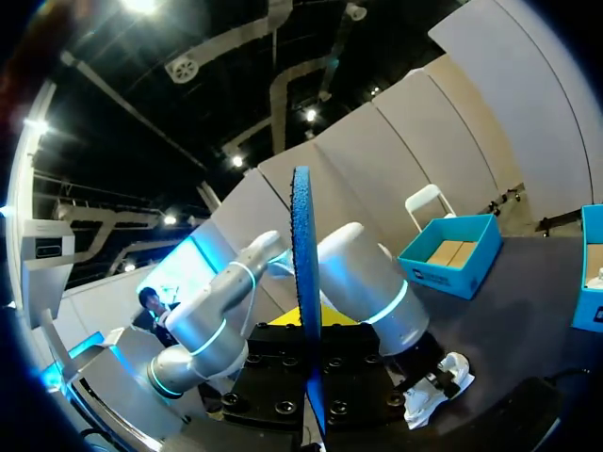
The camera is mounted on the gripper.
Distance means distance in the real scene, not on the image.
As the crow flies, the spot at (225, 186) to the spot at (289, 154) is 4.55 m.
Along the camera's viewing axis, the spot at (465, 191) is 1.76 m out.
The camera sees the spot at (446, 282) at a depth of 0.57 m.
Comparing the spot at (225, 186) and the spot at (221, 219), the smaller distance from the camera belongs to the spot at (221, 219).
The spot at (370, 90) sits 4.32 m from the camera.
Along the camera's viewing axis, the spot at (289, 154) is 1.81 m out.
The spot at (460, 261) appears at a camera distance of 0.66 m.
